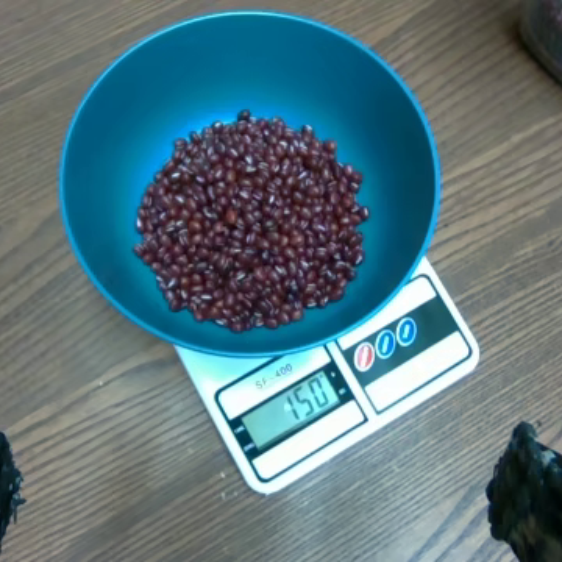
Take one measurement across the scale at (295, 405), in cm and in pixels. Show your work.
True size ~ 15.1 cm
Edge pixels: (216, 424), (449, 301)
Size in the image = sqrt((449 - 216)**2 + (424 - 301)**2) = 263 px
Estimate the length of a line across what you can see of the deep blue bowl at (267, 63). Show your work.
True size ~ 16.6 cm
Edge pixels: (61, 184), (439, 184)
Size in the image = 439 - 61 = 378 px
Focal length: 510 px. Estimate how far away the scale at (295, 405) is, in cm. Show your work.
Distance from the camera = focal length * true size / size in the image = 510 * 15.1 / 263 = 29.3 cm
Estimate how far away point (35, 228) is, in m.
0.322
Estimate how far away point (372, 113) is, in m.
0.260
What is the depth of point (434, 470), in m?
0.288
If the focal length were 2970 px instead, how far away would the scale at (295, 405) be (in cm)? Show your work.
Distance from the camera = focal length * true size / size in the image = 2970 * 15.1 / 263 = 170.5 cm
